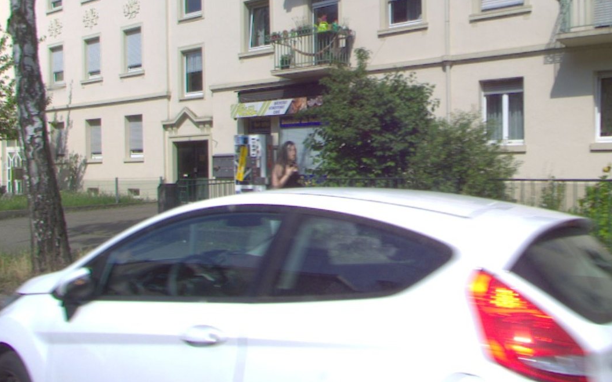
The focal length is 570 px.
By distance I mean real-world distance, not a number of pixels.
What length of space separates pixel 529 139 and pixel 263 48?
9.74m

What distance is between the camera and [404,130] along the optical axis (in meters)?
9.96

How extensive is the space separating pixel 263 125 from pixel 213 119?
2230 millimetres

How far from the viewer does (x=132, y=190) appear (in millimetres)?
24125

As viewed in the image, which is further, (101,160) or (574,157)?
(101,160)

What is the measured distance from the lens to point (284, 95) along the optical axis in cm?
1787

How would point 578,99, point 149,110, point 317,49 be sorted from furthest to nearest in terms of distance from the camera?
1. point 149,110
2. point 317,49
3. point 578,99

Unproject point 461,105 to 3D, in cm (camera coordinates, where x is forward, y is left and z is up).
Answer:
(1406, -396, 209)

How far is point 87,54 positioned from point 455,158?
71.8 feet

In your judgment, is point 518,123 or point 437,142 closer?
point 437,142

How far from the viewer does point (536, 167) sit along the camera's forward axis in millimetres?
12779

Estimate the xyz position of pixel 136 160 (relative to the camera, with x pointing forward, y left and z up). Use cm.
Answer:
(2354, 640, 117)

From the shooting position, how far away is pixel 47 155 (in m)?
8.50

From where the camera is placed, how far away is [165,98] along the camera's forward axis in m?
22.3

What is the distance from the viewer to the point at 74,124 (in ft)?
87.6

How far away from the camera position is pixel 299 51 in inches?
668

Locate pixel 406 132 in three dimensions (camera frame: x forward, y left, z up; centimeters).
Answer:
(969, -174, 98)

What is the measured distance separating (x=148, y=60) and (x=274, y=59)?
6.63 m

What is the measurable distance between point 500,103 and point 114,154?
54.1 ft

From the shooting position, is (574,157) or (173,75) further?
(173,75)

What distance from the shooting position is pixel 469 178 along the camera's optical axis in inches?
305

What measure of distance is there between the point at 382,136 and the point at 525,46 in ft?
17.8

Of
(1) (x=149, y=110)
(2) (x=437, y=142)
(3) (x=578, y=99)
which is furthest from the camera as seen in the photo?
(1) (x=149, y=110)
